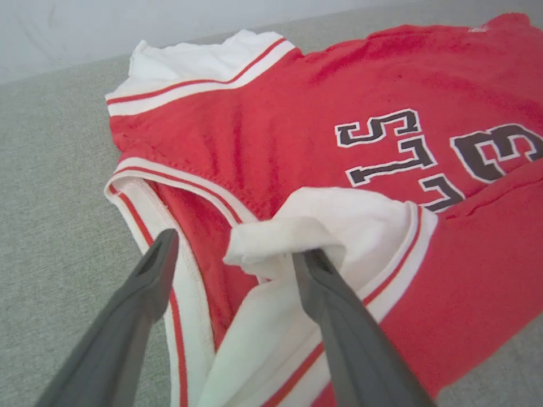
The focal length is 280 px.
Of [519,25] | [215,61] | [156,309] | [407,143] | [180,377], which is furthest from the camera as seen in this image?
[519,25]

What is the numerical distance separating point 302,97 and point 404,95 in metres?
0.084

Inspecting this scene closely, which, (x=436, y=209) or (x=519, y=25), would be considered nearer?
(x=436, y=209)

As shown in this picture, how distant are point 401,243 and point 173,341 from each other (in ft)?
0.398

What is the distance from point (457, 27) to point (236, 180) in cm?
30.0

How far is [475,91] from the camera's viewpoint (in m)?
0.238

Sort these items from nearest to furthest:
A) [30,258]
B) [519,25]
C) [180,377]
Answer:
[180,377]
[30,258]
[519,25]

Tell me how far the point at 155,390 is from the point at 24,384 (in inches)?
2.51

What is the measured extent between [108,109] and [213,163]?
3.97 inches

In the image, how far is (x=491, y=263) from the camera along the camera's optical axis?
0.163 m

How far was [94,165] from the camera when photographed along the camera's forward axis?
0.602 ft

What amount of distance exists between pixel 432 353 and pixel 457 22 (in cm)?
37.3

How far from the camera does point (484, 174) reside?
0.196 metres

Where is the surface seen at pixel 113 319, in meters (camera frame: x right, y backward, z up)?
(-0.038, -0.063, -0.028)

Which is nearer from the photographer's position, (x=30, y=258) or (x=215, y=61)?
(x=30, y=258)

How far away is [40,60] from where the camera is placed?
1.100 ft

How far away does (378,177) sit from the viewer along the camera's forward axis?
186 mm

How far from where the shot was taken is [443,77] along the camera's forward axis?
244mm

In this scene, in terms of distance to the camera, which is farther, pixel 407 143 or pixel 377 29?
pixel 377 29

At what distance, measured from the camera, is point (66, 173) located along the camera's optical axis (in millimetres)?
178

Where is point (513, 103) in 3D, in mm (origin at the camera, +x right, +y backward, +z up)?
(199, -235, 82)

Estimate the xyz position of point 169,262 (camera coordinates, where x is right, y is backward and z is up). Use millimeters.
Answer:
(-33, -87, -19)

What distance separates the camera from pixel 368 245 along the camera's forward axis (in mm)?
139
